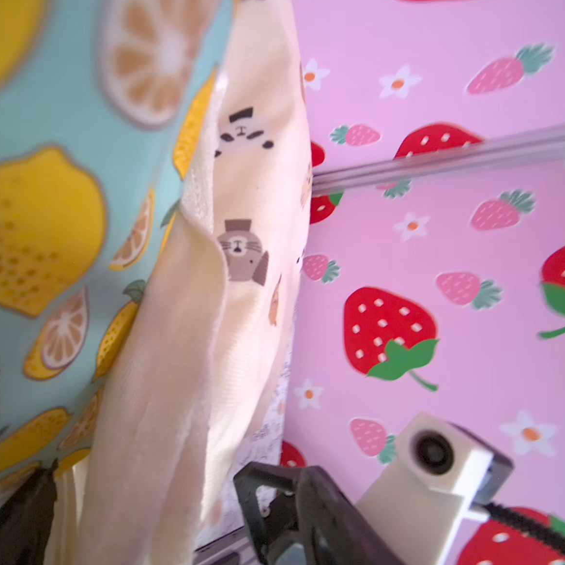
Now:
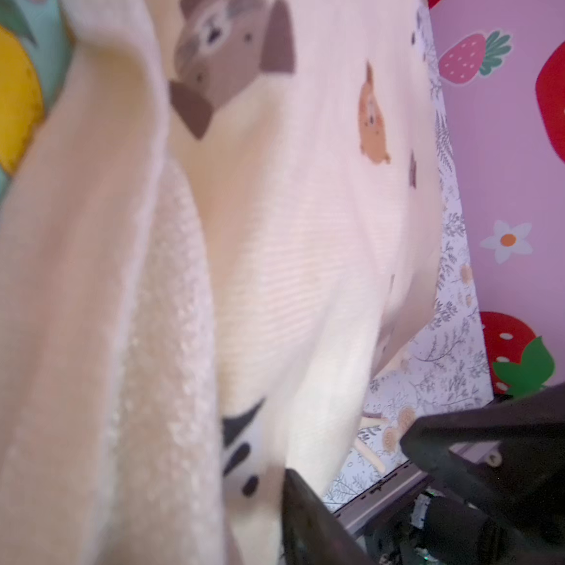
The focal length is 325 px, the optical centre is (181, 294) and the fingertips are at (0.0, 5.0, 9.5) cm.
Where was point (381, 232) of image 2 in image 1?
[265, 361]
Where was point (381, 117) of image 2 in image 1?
[278, 301]
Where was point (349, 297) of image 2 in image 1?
[249, 396]
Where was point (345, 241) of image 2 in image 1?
[254, 363]
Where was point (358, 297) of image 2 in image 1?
[251, 397]
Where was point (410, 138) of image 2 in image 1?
[285, 314]
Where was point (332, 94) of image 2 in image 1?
[268, 292]
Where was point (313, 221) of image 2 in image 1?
[249, 349]
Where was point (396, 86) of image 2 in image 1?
[286, 285]
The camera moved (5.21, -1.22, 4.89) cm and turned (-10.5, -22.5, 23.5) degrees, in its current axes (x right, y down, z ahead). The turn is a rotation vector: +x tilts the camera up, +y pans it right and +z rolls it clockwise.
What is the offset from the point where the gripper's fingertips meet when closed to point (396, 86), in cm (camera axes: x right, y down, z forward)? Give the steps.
In image 1: (286, 285)
Lens distortion: small, but non-square pixels can throw off triangulation
Depth: about 14.3 cm
Right of the camera: about 9.5 cm
Down from the camera: about -8.6 cm
Offset = (right, down, depth) - fingertips = (9.5, -8.6, 14.3) - (0.0, 5.0, 9.5) = (9.5, -13.6, 4.8) cm
Would the fingertips close on that exact spot? no
